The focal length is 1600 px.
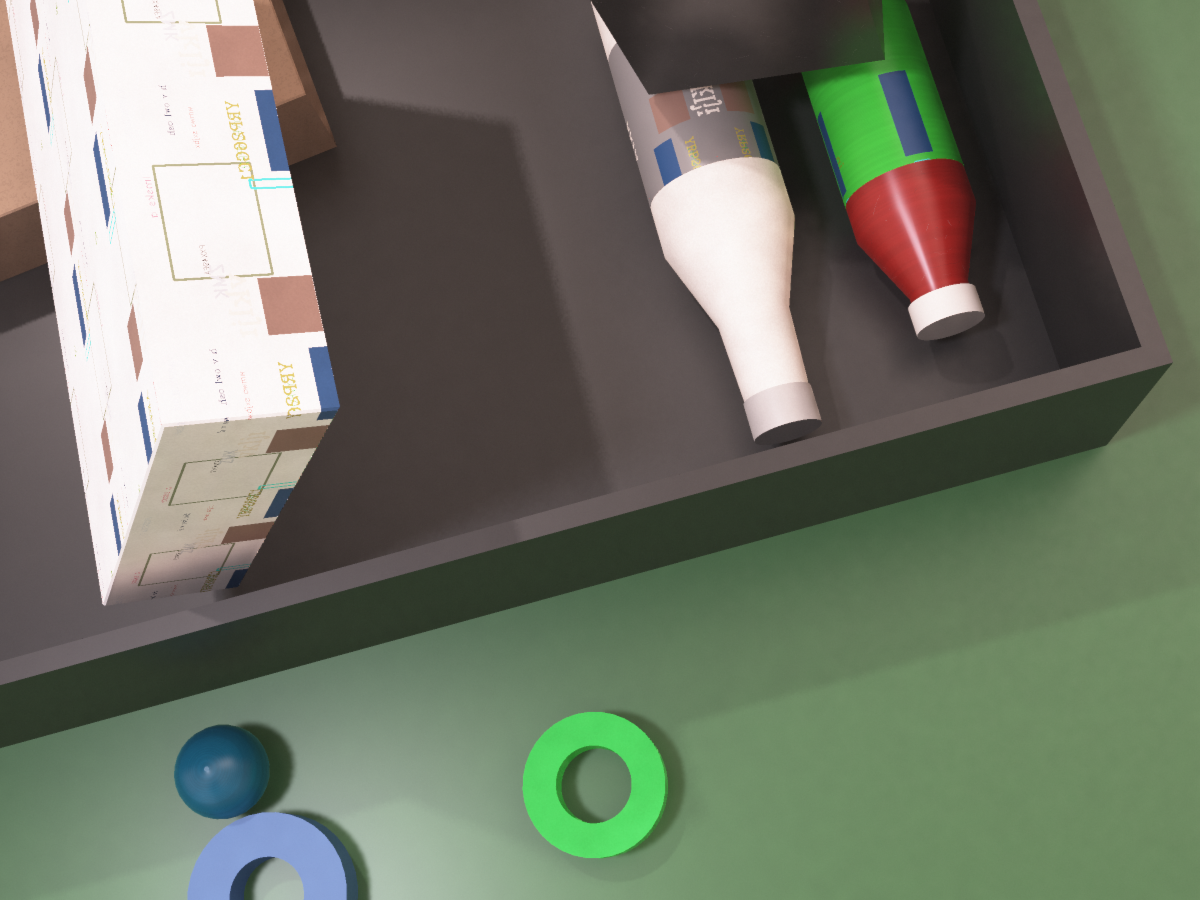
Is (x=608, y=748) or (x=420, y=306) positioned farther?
(x=420, y=306)

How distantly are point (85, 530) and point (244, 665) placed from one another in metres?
0.116

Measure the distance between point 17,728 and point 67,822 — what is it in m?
0.052

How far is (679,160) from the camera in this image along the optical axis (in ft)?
2.272

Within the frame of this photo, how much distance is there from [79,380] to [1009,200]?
0.406 meters

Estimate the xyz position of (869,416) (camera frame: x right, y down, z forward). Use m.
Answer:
(0.120, -0.015, 0.714)

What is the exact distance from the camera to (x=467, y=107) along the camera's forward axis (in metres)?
0.772

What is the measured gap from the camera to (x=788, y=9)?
24.78 inches

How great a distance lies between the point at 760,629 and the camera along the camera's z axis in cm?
69.8

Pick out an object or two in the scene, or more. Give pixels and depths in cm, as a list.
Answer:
- bottle (902, 175): 68.4 cm
- ball (221, 771): 66.7 cm

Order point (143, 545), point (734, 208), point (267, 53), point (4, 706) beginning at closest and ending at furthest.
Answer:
point (143, 545) < point (4, 706) < point (734, 208) < point (267, 53)

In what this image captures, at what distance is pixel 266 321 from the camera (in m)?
0.498

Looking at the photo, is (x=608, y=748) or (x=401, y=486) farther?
(x=401, y=486)

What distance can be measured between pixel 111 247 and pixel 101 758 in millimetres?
286

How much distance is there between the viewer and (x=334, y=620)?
0.643m

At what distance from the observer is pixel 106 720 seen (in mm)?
718

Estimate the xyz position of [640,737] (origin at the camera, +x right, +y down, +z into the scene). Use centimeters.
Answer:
(1.7, 12.1, 67.3)

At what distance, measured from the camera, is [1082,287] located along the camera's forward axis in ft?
2.111
